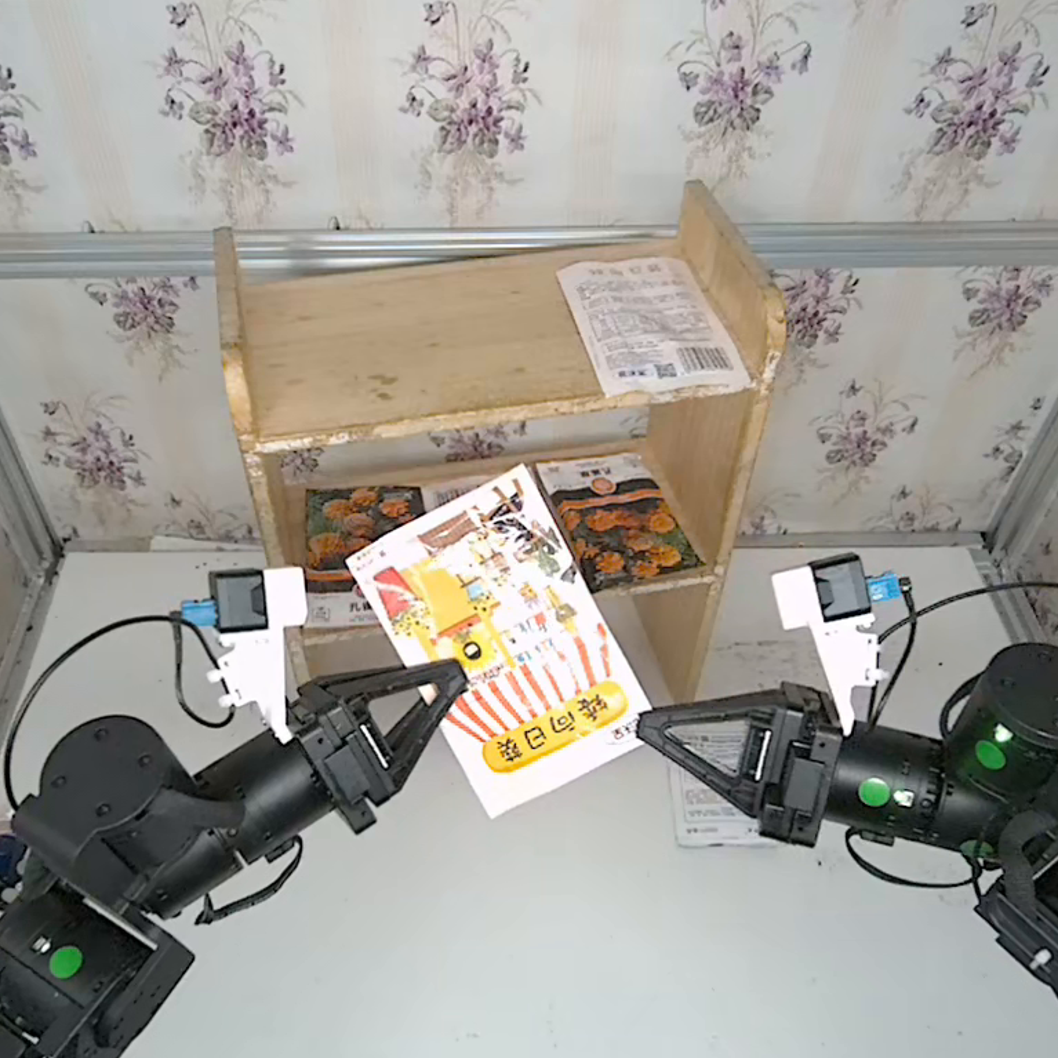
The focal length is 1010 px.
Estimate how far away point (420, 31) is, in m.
0.850
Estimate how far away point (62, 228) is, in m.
0.962
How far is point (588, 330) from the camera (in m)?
0.780
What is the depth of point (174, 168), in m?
0.924
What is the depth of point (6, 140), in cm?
90.0
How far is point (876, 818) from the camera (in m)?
0.524
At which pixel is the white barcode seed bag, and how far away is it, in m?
(639, 320), 0.782 m
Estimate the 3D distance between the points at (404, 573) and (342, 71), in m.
0.551
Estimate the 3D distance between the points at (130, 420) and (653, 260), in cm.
61.4
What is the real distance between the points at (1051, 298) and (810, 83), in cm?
36.0
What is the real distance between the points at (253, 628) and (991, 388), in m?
0.937
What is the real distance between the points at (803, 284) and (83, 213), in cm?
71.0
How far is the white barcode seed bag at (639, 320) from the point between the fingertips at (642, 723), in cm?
36.4
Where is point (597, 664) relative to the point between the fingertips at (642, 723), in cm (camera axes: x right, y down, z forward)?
-2.5, -3.4, -0.4
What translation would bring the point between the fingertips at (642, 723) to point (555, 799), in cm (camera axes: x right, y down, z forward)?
-4.9, 4.4, 0.9
